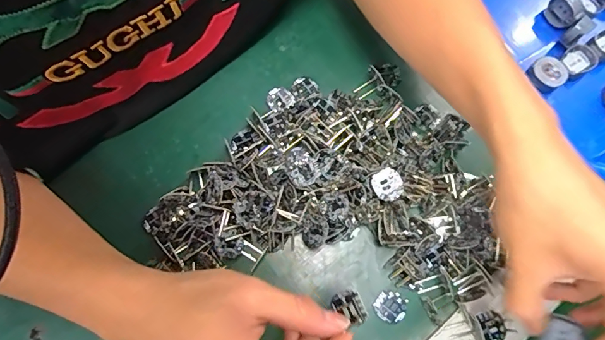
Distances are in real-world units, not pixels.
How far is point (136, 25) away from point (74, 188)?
5.92 inches

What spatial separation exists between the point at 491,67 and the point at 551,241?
0.104m

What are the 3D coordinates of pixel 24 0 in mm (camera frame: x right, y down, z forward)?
(-133, -81, 206)

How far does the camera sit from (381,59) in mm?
382

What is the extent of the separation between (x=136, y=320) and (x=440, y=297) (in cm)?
21.9

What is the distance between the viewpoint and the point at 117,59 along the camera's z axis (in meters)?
0.293

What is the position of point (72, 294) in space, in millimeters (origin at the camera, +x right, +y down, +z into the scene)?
(-138, 74, 257)

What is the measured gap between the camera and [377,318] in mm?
328

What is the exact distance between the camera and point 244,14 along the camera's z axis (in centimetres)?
33.5

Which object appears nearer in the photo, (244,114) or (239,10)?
(239,10)

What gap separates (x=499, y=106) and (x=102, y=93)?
27.3 cm

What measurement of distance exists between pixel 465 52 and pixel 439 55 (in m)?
0.020

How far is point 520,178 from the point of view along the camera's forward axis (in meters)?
0.238

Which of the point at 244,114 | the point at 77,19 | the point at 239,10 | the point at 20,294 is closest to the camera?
the point at 77,19

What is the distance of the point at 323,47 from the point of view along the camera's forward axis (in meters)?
0.381

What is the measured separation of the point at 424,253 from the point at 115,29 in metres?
0.267

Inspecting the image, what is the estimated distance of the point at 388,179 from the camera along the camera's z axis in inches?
13.16

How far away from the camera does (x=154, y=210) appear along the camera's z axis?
1.116 feet

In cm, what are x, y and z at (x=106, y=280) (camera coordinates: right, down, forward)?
(-11.6, 6.5, 25.3)

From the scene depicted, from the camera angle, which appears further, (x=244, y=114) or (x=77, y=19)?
(x=244, y=114)

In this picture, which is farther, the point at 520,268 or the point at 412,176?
the point at 412,176

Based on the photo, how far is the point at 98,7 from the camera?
0.787 feet

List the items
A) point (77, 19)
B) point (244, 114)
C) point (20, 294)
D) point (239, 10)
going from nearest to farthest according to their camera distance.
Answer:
point (77, 19) < point (20, 294) < point (239, 10) < point (244, 114)
